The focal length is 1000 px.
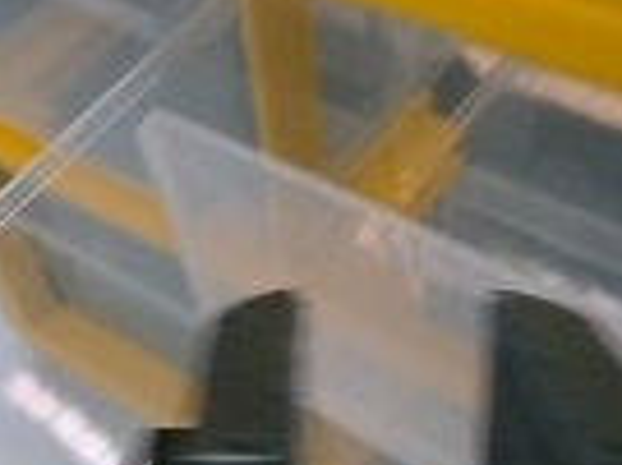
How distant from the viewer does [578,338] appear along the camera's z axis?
0.098m

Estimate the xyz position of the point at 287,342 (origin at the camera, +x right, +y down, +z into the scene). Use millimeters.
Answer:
(-2, 11, 101)

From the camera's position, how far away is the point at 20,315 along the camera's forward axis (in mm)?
342

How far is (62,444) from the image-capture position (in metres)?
0.345

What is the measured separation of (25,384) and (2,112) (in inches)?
5.02

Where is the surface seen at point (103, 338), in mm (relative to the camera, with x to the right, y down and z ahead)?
(-71, 36, 339)

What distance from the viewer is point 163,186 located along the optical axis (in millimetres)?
174

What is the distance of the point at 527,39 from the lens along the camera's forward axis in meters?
0.143

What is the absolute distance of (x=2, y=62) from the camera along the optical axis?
253mm

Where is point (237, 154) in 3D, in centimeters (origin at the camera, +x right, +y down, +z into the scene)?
(-1.1, -1.2, 15.4)

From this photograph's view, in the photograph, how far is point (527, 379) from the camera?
91mm

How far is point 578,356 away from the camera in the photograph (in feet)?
0.308

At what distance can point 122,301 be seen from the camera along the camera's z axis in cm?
32.0
